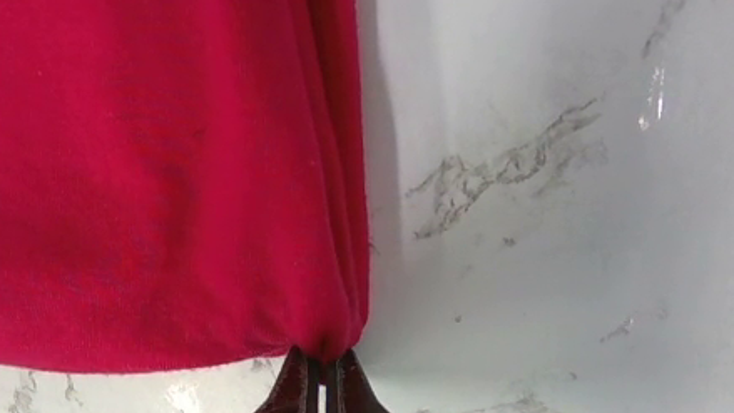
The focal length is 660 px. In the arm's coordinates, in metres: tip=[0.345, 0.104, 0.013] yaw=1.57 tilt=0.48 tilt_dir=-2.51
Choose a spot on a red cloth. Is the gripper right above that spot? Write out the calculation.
Red cloth: pixel (81, 137)
Spot straight below the gripper: (330, 353)
Gap right in the image ~ -0.053 m
Gap up in the image ~ 0.049 m
Image right, in the arm's axes = (cos(yaw), sin(yaw)) = (cos(1.57), sin(1.57)) = (0.001, 1.000)
Image up, in the arm's axes = (-sin(yaw), cos(yaw)) = (-1.000, 0.001)
Move = gap right * image right + gap up * image up = -0.053 * (0.001, 1.000) + 0.049 * (-1.000, 0.001) = (-0.049, -0.053) m
New position = tip + move = (0.345, 0.104) + (-0.049, -0.053) = (0.296, 0.051) m
Length of the move = sqrt((-0.049)**2 + (-0.053)**2) = 0.072 m
Lined up (within 0.02 m)? 0.072 >= 0.02, so no
